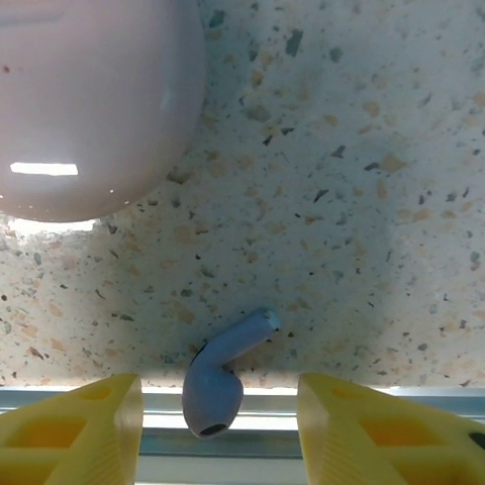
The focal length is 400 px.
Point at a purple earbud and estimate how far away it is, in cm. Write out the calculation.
Location: (213, 391)
Opposite edges: (192, 432), (251, 314)
Size in the image = √((251 − 192)² + (432 − 314)²) = 132 px
True size ≈ 3.0 cm
Depth = focal length × true size / size in the image = 400 × 3.0 / 132 = 9.1 cm
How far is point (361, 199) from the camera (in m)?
0.08
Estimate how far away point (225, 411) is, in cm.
8.7
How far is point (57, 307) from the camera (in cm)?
9.2
